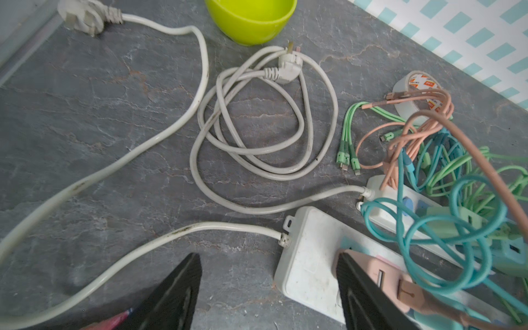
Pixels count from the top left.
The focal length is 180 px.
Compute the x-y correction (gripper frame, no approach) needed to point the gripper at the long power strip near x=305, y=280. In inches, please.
1.4 inches right and 2.9 inches down
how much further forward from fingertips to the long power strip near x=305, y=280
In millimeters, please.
38 millimeters
